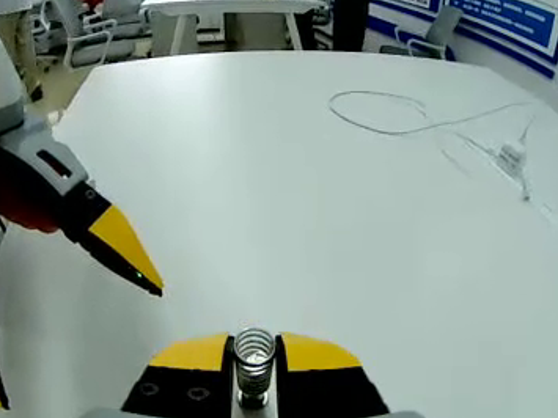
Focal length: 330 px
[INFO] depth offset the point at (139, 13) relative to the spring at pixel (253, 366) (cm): 241
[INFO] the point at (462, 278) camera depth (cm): 24
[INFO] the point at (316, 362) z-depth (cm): 9
